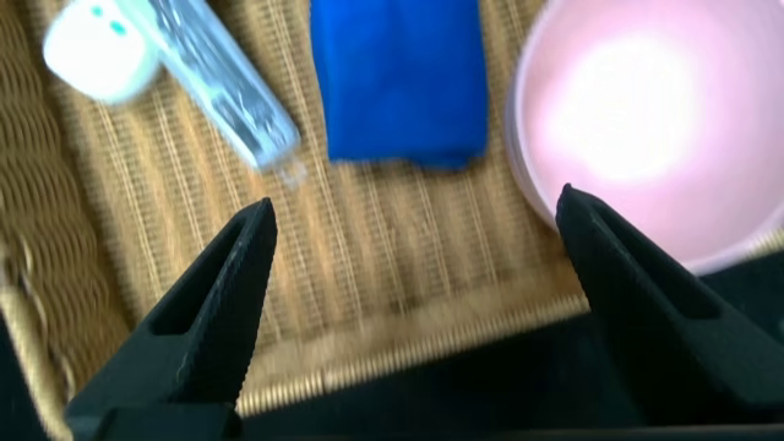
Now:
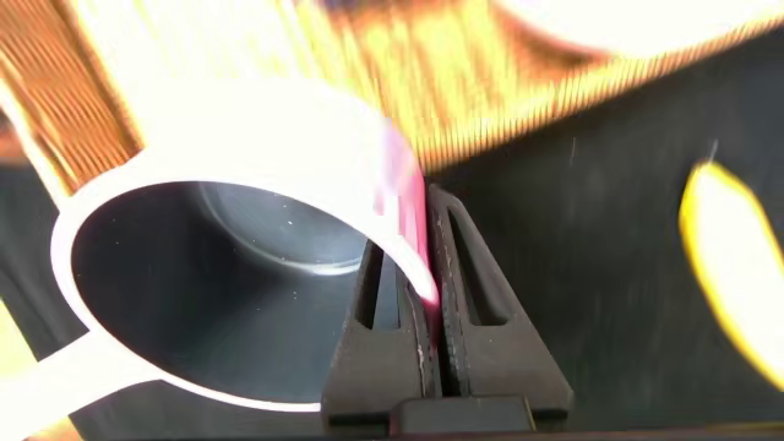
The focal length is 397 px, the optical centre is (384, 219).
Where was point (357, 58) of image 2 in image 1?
[376, 203]
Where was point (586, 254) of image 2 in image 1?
[571, 408]
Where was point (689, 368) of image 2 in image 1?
out of view
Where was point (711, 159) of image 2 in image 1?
hidden
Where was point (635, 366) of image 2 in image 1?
out of view
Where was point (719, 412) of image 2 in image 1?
out of view
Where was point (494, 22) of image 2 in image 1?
[508, 192]
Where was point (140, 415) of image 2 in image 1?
out of view
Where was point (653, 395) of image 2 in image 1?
out of view
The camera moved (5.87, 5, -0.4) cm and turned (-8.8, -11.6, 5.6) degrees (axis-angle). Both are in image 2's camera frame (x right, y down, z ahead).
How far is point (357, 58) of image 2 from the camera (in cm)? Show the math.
In image 1: (376, 203)
Lens distortion: small
Without the rotation = (376, 203) rotated by (8.8, 11.6, -5.6) degrees = (453, 137)
Parallax in x = 453 - 357 = 96 px
Pixels from centre = 453 - 384 = 69 px
Depth = (focal length · move right - pixels from centre · move ahead) / parallax = (397 · 5.87 - 69 · (-0.4)) / 96 = (2330.39 - (-27.6)) / 96 = 2357.99 / 96 = 24.6 cm
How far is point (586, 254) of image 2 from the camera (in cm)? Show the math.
In image 1: (571, 408)
Lens distortion: small
Without the rotation = (571, 408) rotated by (8.8, 11.6, -5.6) degrees = (682, 333)
Parallax in x = 682 - 586 = 96 px
Pixels from centre = 682 - 384 = 298 px
Depth = (focal length · move right - pixels from centre · move ahead) / parallax = (397 · 5.87 - 298 · (-0.4)) / 96 = (2330.39 - (-119.2)) / 96 = 2449.59 / 96 = 25.5 cm
